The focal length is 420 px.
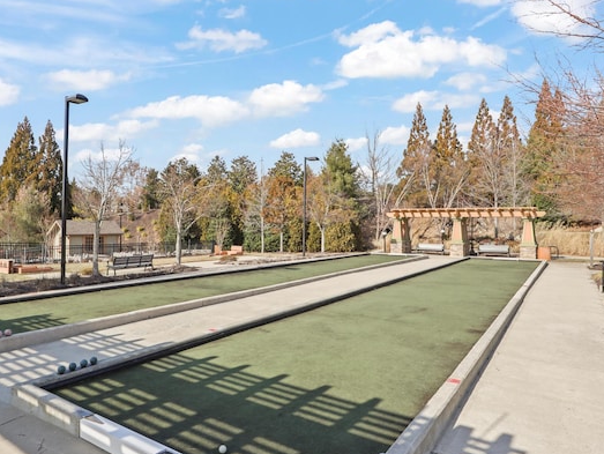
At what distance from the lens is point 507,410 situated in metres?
4.67

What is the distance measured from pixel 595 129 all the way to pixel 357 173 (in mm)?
32045

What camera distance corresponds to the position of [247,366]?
5557 mm

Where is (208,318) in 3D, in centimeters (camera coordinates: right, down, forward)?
(-185, 179, 813)

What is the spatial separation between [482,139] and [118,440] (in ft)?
166

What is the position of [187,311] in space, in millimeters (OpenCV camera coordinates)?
(-2444, 1791, 8782)

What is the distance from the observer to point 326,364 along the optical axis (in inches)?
226

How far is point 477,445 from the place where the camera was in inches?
154

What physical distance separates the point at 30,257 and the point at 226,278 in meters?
19.3

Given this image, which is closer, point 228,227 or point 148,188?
point 228,227

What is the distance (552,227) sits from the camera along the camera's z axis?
3292cm

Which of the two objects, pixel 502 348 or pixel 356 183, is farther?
pixel 356 183

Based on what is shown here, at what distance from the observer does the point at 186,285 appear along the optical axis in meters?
11.9

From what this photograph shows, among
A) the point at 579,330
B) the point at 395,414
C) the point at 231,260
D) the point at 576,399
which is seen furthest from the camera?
the point at 231,260

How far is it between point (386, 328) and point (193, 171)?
48.4 m

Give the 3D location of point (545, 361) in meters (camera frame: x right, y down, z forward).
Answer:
(3.58, 1.97, 6.47)

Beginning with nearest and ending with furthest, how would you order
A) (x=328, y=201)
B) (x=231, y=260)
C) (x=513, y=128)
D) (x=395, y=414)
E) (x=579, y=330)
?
(x=395, y=414) < (x=579, y=330) < (x=231, y=260) < (x=328, y=201) < (x=513, y=128)

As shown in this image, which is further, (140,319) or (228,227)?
(228,227)

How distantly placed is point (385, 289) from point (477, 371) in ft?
22.8

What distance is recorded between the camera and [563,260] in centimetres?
2491

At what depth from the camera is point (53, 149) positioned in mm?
44840

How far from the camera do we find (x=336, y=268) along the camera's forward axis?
17.6 m

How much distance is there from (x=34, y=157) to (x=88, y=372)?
157ft
